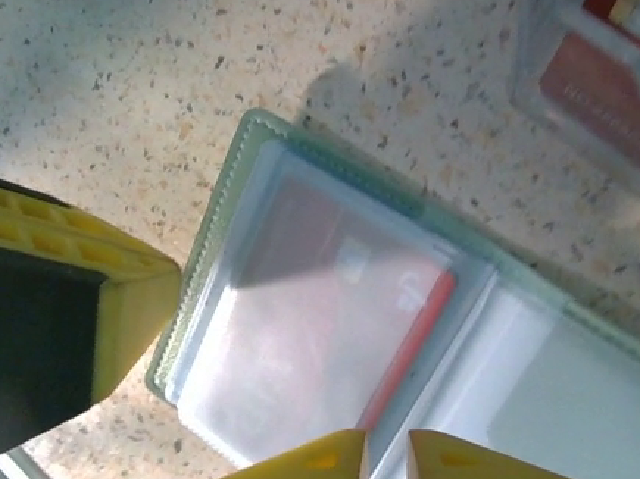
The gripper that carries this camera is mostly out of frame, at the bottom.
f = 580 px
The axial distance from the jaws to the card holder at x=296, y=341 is 6 cm.
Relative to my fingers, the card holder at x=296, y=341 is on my left.
